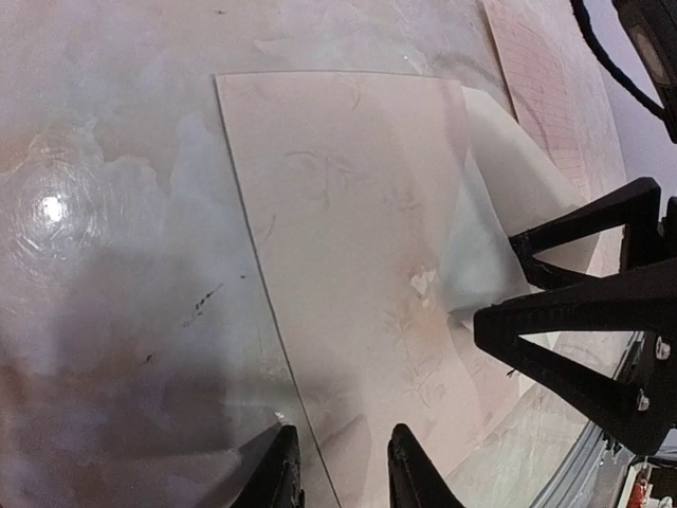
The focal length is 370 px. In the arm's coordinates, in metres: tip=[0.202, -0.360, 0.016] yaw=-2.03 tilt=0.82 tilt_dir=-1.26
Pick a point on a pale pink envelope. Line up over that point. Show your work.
Pale pink envelope: at (339, 212)
Where the gripper would land: (322, 429)
Error right in the image ~ 0.007 m
Error up in the image ~ 0.065 m
Image right, in the arm's axes = (cos(yaw), sin(yaw)) = (cos(-2.03), sin(-2.03)) = (-0.443, -0.896)
Image up, in the arm's axes = (-sin(yaw), cos(yaw)) = (0.896, -0.443)
Move = error right * image right + error up * image up = 0.007 * (-0.443, -0.896) + 0.065 * (0.896, -0.443) = (0.055, -0.035) m
Target = tip + move = (0.202, -0.360) + (0.055, -0.035) = (0.257, -0.395) m
Length of the move = sqrt(0.055**2 + (-0.035)**2) = 0.065 m
Lined up before moving (within 0.02 m)? 0.065 >= 0.02, so no
